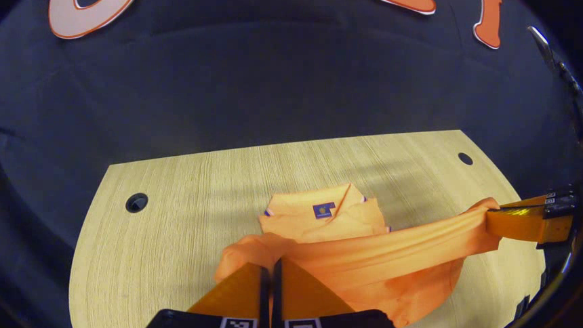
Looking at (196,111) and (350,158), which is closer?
(196,111)

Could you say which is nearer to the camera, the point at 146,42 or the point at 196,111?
the point at 146,42

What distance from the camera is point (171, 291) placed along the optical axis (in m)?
0.24

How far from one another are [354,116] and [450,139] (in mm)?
392

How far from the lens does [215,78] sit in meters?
0.34

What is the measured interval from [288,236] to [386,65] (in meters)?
0.40

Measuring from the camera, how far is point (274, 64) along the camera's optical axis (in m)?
0.35

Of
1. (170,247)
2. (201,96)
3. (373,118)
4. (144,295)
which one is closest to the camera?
(144,295)

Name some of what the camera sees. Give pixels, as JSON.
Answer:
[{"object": "soft orange collared shirt", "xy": [352, 238]}]

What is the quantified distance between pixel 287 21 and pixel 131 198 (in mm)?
509

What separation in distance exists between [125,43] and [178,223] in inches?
15.39

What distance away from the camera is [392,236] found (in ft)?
0.58

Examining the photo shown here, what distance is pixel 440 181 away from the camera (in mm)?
432

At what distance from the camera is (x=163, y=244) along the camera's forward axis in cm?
30.5

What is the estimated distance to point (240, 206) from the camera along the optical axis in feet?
1.26

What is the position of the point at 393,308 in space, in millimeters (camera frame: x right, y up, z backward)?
(145, -218, -206)

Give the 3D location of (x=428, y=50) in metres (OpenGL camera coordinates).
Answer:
(0.292, 0.267, -0.325)

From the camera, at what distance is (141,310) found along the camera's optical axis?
0.20 metres
